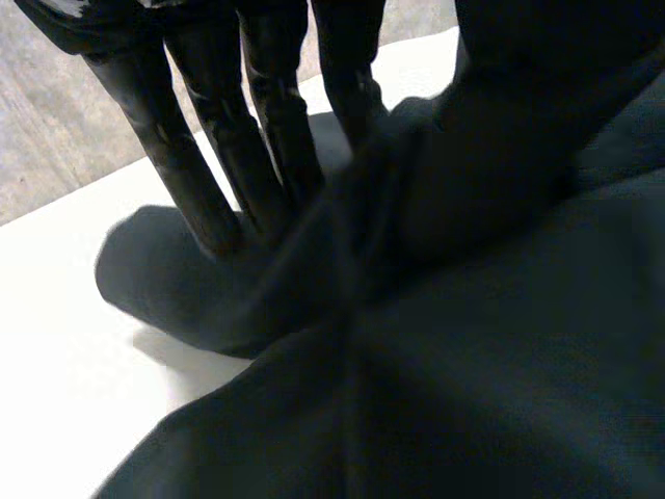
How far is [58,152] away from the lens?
51.2 cm

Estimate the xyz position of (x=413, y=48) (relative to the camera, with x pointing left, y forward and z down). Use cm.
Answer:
(-13.3, 67.7, -34.2)

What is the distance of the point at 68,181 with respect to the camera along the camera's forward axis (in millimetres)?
525

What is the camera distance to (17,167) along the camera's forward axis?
0.49 m

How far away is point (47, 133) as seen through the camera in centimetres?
50.1

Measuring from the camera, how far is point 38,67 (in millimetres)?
482

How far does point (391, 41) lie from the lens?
34.30 inches

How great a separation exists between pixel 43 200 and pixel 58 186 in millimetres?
25

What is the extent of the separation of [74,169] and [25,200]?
0.07 metres

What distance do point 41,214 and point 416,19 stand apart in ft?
2.75

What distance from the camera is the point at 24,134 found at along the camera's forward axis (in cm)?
48.5

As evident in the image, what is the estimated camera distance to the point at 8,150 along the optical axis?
1.570ft

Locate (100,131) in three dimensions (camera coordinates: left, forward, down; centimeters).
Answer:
(31.1, 54.0, -16.2)

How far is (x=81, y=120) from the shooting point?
0.52 m

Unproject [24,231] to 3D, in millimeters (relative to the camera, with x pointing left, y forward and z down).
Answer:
(344, 449, -24)
